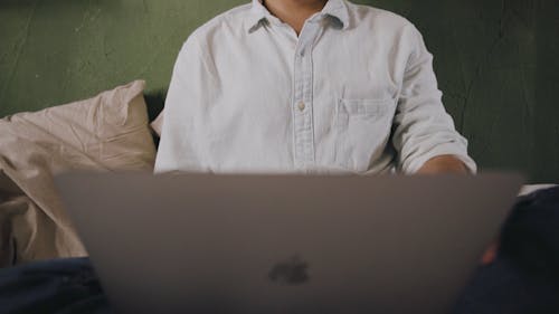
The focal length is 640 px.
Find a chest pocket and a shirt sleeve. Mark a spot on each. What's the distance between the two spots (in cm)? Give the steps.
Chest pocket: pixel (362, 132), depth: about 111.1 cm
Shirt sleeve: pixel (424, 114), depth: about 109.9 cm
Difference in the image plane: about 10.8 cm
Depth difference = 111.1 - 109.9 = 1.2 cm
Straight-line distance = sqrt(difference in the image plane^2 + depth difference^2) = sqrt(10.8^2 + 1.2^2) = 10.9 cm
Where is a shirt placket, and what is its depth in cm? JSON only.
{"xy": [304, 97], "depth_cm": 110.9}
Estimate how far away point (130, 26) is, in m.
1.389
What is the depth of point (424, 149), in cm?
104.9
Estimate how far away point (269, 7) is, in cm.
117.0
